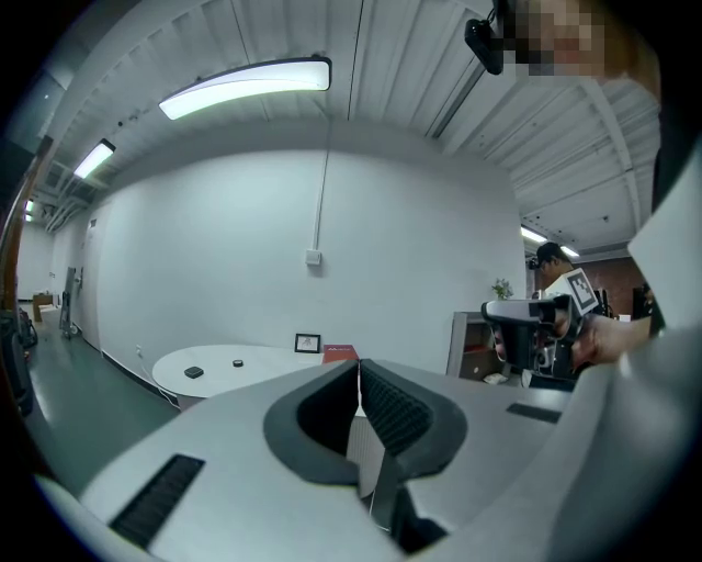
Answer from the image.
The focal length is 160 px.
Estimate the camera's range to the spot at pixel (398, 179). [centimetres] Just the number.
111.0
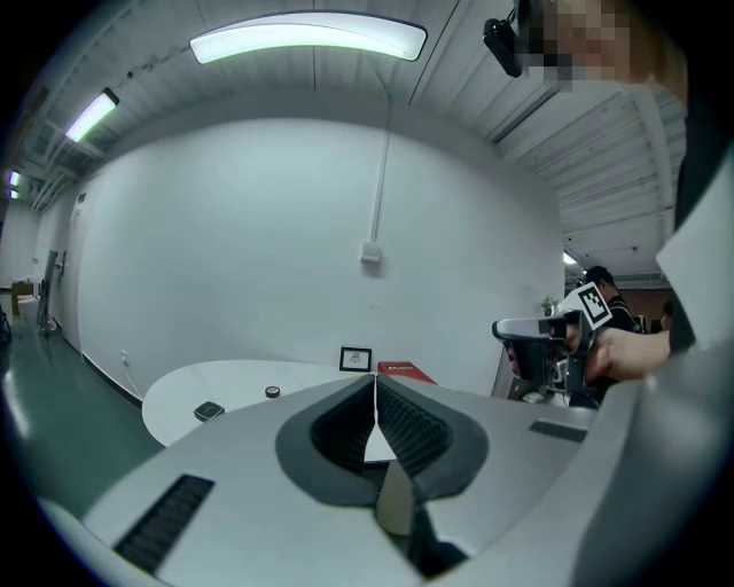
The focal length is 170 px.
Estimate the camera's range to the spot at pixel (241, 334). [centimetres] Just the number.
73.3
